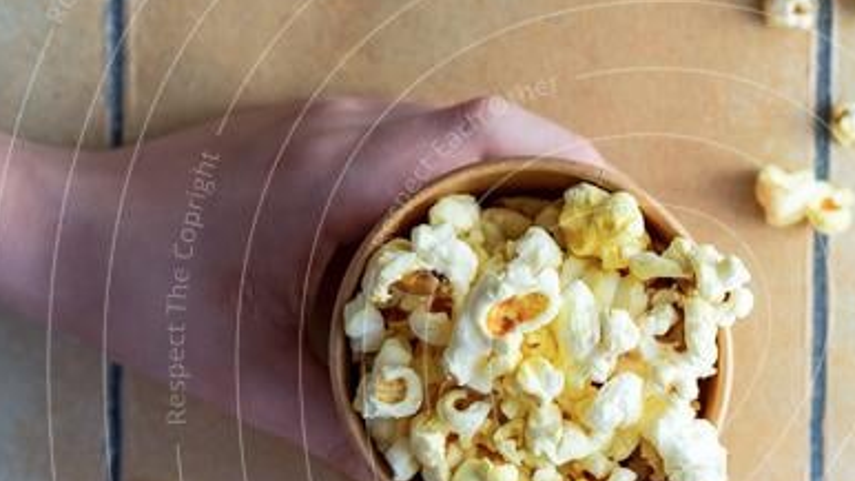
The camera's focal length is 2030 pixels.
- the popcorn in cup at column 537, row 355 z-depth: 45.6 cm
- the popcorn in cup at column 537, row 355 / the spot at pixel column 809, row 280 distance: 12.2 cm
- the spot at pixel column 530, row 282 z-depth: 45.1 cm
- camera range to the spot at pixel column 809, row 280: 55.4 cm
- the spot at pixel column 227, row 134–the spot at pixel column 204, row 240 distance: 3.2 cm
